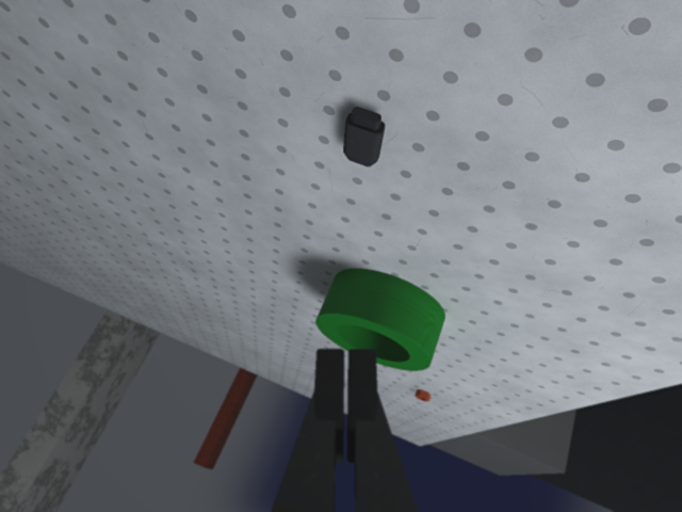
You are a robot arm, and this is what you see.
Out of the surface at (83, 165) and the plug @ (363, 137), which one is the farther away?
The surface at (83, 165) is farther.
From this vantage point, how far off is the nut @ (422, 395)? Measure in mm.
Estimated at 728 mm.
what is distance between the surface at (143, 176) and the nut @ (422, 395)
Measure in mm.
Around 478 mm.
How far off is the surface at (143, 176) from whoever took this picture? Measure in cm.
47.5 cm.
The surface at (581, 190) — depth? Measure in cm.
Estimated at 27.7 cm.
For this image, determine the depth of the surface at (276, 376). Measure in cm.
106.3 cm or so.
